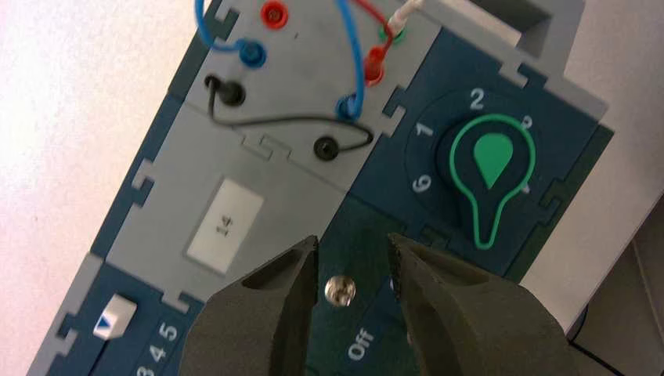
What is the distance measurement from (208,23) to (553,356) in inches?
7.60

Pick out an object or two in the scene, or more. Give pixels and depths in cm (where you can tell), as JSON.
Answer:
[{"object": "green knob", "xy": [492, 160], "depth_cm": 16.1}, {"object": "small display", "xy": [226, 227], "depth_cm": 18.7}, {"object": "black wire", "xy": [290, 119]}, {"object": "metal toggle switch", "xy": [341, 291], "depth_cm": 19.0}]

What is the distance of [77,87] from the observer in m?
0.26

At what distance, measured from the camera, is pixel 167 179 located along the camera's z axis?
0.18 meters

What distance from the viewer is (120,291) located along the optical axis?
0.622 feet

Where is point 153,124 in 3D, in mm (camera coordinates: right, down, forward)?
(-95, -35, 180)

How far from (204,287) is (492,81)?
0.634ft

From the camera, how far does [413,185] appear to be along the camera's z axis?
184 millimetres

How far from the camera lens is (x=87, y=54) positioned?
10.12 inches

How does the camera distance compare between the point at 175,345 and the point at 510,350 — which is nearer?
the point at 510,350

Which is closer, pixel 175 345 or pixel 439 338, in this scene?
pixel 439 338

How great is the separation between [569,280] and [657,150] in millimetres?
125

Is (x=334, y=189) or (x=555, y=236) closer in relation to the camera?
(x=334, y=189)

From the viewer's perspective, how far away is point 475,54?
17.6cm

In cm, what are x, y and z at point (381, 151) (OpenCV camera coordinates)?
(2.7, -2.1, 18.2)

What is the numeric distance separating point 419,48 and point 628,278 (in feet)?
1.29

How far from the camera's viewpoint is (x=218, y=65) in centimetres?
17.6

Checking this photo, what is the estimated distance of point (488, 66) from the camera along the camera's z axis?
177 mm
